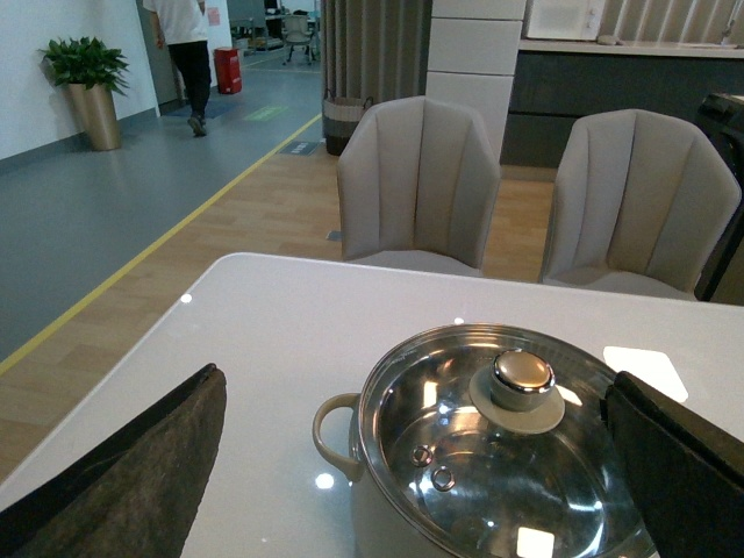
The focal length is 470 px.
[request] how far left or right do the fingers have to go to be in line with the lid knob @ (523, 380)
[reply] 3.8 inches right
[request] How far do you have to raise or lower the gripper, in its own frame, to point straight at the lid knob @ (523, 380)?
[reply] 5.8 inches down
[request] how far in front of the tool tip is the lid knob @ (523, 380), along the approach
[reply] approximately 6.5 inches
